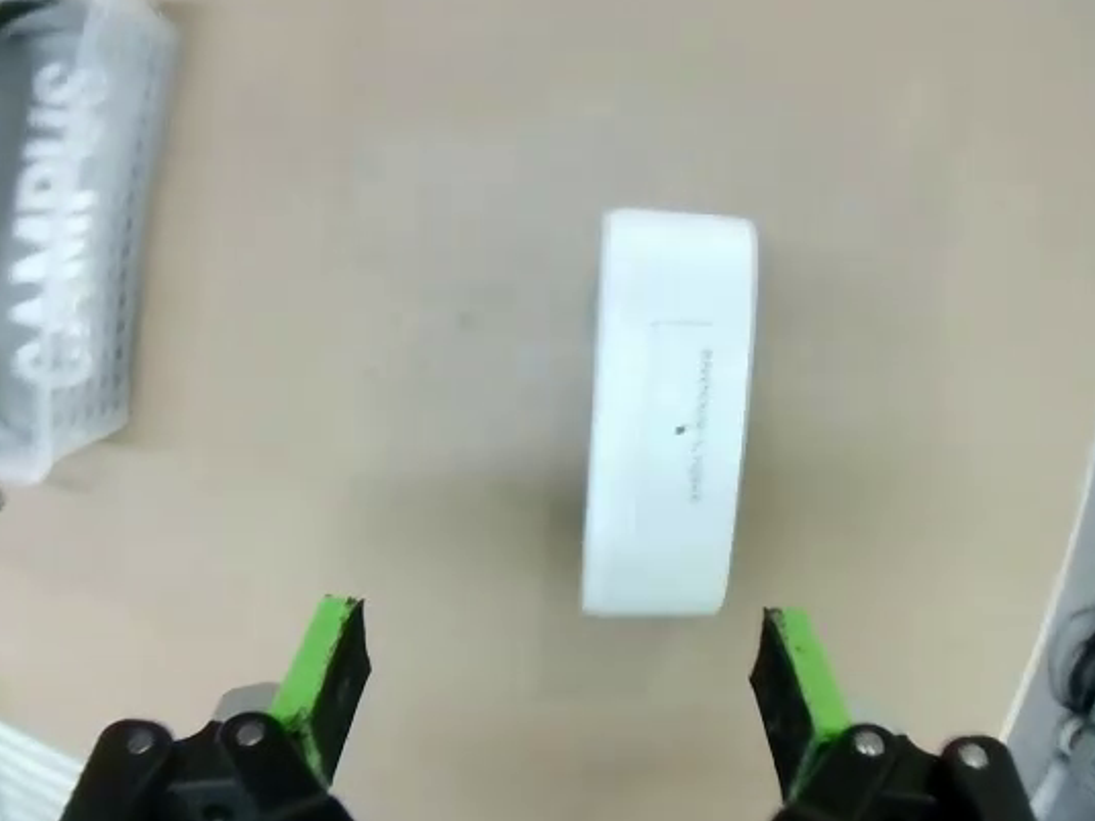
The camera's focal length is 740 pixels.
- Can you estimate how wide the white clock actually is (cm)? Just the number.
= 5
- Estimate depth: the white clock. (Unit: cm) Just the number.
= 23
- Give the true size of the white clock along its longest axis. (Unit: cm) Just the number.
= 14
